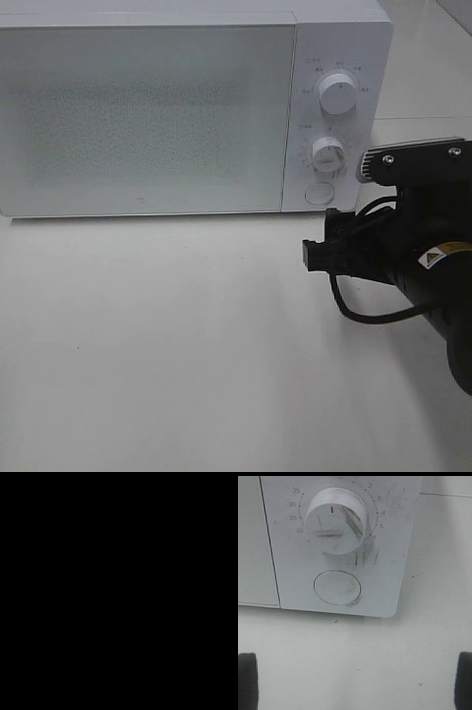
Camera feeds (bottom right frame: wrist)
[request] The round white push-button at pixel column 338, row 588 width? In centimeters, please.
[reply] 3.5 centimeters
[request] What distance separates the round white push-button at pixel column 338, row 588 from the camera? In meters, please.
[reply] About 0.255 meters.
